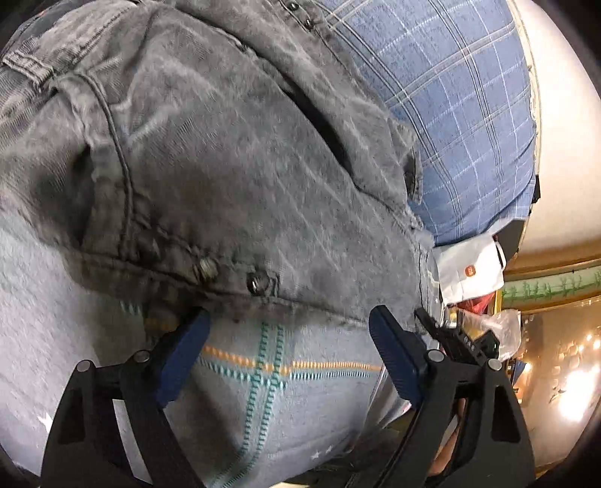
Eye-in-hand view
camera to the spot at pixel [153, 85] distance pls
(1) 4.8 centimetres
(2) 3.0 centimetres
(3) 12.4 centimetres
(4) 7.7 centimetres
4
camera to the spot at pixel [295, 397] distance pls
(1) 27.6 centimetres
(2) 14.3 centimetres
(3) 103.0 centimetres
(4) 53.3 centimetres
2
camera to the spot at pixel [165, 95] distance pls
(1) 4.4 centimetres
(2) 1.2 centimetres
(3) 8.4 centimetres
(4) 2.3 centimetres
3
